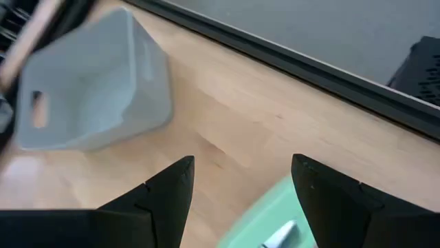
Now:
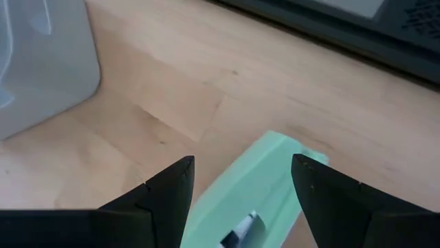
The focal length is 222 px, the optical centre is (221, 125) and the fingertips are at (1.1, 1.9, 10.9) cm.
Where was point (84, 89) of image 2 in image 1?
[157, 118]
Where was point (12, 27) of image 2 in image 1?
[136, 76]
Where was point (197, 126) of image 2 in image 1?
[247, 155]
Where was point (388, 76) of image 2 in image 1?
[402, 131]
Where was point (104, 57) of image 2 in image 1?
[176, 96]
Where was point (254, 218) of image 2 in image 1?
[291, 227]
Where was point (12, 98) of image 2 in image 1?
[122, 120]
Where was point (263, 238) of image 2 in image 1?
[297, 244]
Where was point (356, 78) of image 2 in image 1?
[375, 130]
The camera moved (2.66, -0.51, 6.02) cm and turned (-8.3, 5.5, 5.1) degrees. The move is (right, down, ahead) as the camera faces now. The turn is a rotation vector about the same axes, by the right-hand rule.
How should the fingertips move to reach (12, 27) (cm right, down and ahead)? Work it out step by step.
In image 1: (136, 76)
Lens distortion: small
With the camera's turn undone = (136, 76) rotated by (8.3, -5.5, -5.1) degrees = (100, 47)
Shift in x = 100 - 12 = 88 px
Pixels from centre = 100 - 221 = -121 px
Depth = (focal length * move right - pixels from centre * move ahead) / shift = (222 * 2.66 - (-121) * 6.02) / 88 = (590.52 - (-728.42)) / 88 = 1318.94 / 88 = 15.0 cm
Right of the camera = (x - centre x) * depth / focal length = (12 - 221) * 15.0 / 222 = -14.1 cm
Down from the camera = (y - centre y) * depth / focal length = (27 - 125) * 15.0 / 222 = -6.6 cm
Offset = (right, down, depth) - fingertips = (-14.1, -6.6, 15.0) - (1.1, 1.9, 10.9) = (-15.2, -8.5, 4.1) cm
Would the fingertips close on that exact spot? no
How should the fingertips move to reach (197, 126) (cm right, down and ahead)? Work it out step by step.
In image 1: (247, 155)
Lens distortion: small
With the camera's turn undone = (247, 155) rotated by (8.3, -5.5, -5.1) degrees = (227, 121)
Shift in x = 227 - 197 = 30 px
Pixels from centre = 227 - 221 = 6 px
Depth = (focal length * move right - pixels from centre * move ahead) / shift = (222 * 2.66 - 6 * 6.02) / 30 = (590.52 - 36.12) / 30 = 554.4 / 30 = 18.5 cm
Right of the camera = (x - centre x) * depth / focal length = (197 - 221) * 18.5 / 222 = -2.0 cm
Down from the camera = (y - centre y) * depth / focal length = (126 - 125) * 18.5 / 222 = 0.1 cm
Offset = (right, down, depth) - fingertips = (-2.0, 0.1, 18.5) - (1.1, 1.9, 10.9) = (-3.1, -1.8, 7.6) cm
Would the fingertips close on that exact spot? no
